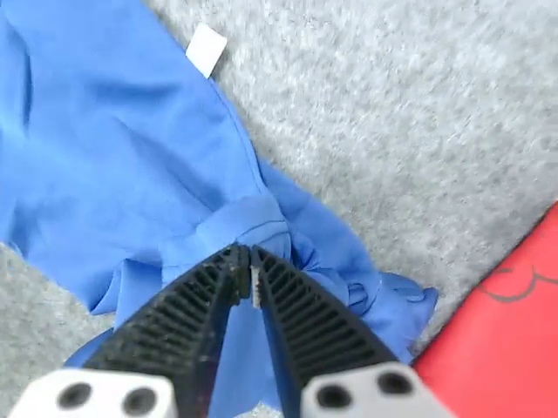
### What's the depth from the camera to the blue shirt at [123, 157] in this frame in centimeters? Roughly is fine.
approx. 19 cm

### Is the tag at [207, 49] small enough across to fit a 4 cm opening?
yes

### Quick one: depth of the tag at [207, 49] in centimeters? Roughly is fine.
approx. 18 cm

